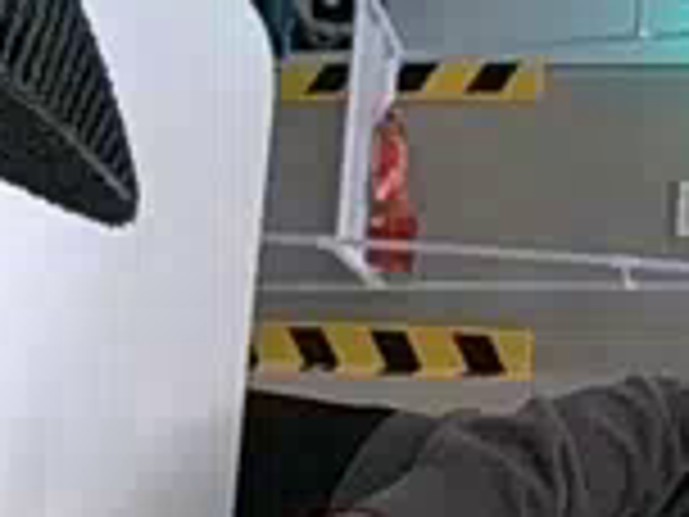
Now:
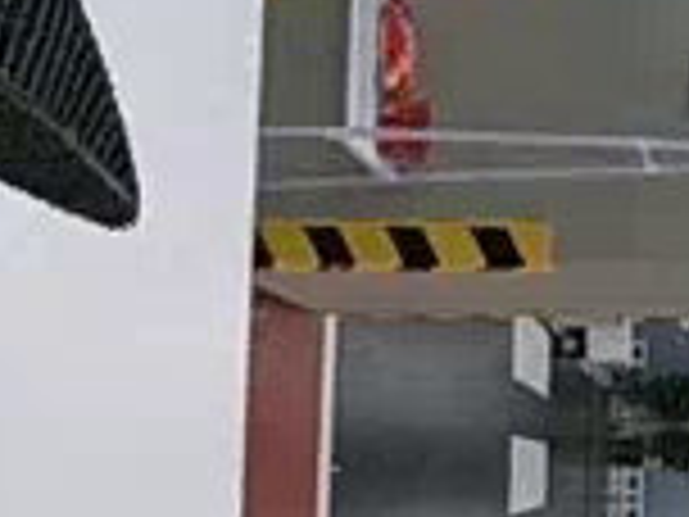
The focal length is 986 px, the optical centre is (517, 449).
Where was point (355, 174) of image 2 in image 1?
[344, 281]
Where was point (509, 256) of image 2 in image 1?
[490, 363]
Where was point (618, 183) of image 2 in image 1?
[598, 298]
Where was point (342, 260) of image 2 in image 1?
[325, 361]
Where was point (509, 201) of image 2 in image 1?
[492, 311]
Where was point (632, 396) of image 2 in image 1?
hidden
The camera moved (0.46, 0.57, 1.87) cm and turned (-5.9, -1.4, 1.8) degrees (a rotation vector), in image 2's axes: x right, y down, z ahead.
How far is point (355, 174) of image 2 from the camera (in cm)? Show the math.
Same point in image 1: (344, 281)
Lens distortion: small
With the camera's turn undone = (344, 281) rotated by (5.9, 1.4, -1.8) degrees = (358, 181)
Shift in y = 181 − 174 = 7 px, too small to triangulate
Estimated depth ≈ 212.6 cm
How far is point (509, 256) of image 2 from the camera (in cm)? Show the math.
Same point in image 1: (490, 363)
Lens distortion: small
With the camera's turn undone = (490, 363) rotated by (5.9, 1.4, -1.8) degrees = (510, 260)
Shift in y = 260 − 256 = 4 px, too small to triangulate
Estimated depth ≈ 213.6 cm
